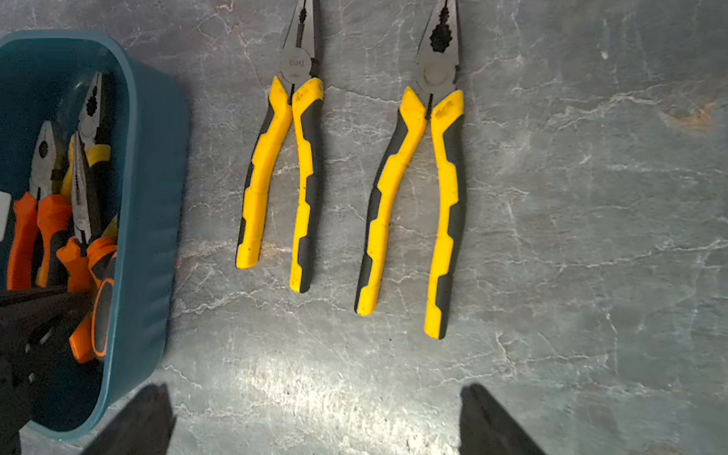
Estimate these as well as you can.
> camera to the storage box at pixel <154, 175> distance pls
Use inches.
Estimated at 10.0 inches.
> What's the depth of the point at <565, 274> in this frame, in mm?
It's roughly 235 millimeters from the lens.
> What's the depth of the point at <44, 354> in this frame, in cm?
Roughly 23.9 centimeters from the viewpoint.
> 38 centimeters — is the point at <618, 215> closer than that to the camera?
Yes
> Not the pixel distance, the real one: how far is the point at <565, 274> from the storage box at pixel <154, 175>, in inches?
Close to 9.6 inches.
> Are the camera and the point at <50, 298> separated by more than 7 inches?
Yes
